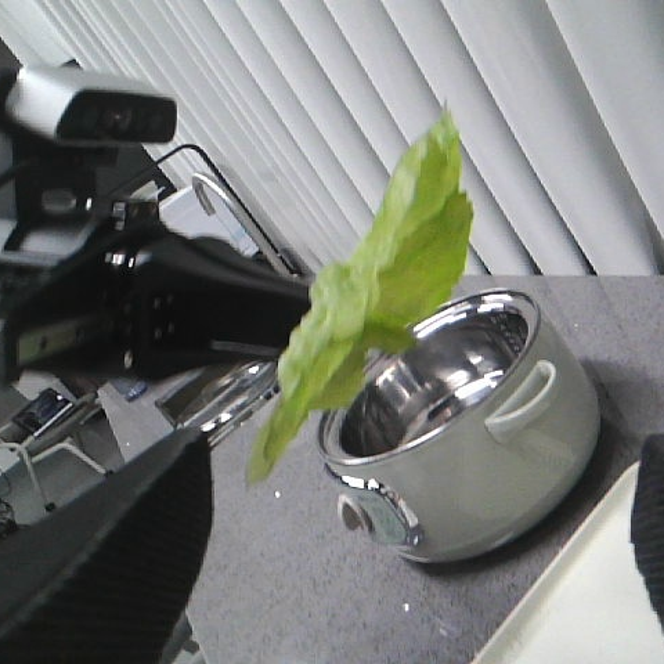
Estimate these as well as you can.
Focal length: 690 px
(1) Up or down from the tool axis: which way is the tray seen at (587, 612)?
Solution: It's down.
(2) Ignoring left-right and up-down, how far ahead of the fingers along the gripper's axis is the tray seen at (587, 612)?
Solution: 26.9cm.
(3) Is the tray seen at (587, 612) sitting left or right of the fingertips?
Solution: Right, as far as I can tell.
